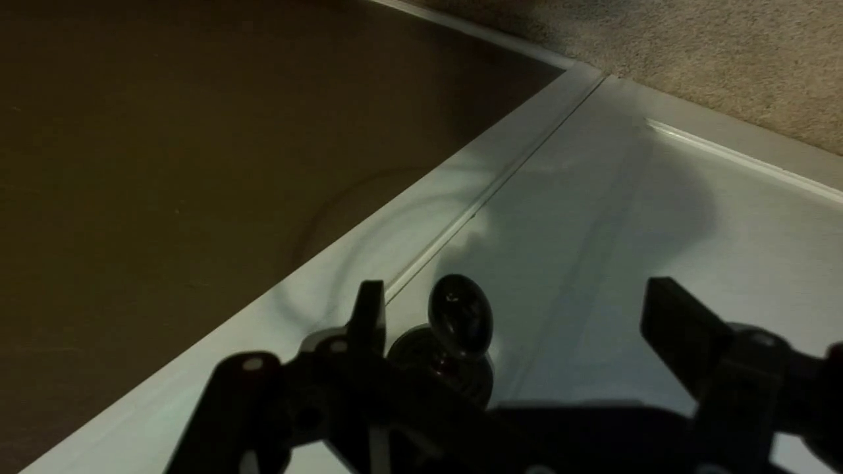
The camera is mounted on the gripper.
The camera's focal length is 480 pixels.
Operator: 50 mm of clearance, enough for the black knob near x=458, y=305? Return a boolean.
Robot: True
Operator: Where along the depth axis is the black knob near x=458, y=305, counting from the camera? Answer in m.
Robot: 0.264
